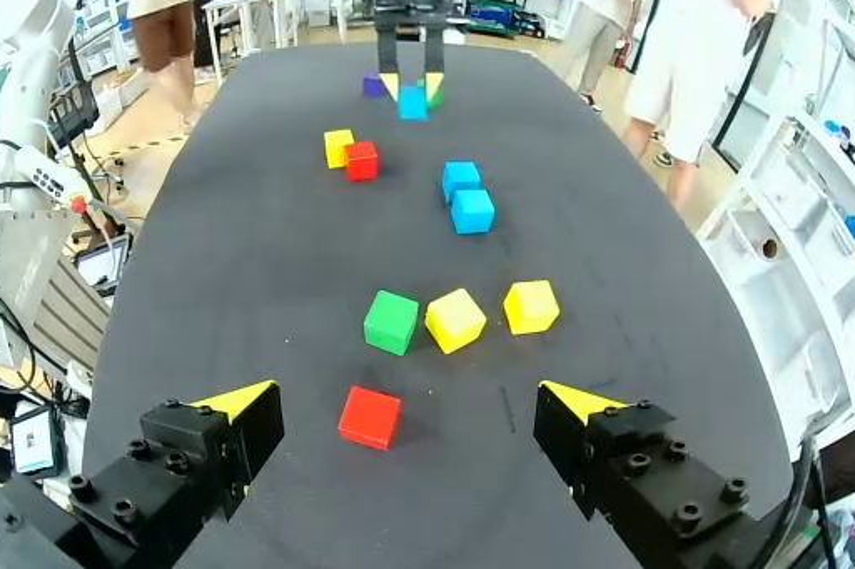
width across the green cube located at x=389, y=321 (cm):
3.2
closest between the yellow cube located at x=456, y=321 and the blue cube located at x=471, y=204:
yellow cube
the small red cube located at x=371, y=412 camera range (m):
0.192
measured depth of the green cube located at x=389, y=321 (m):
0.231
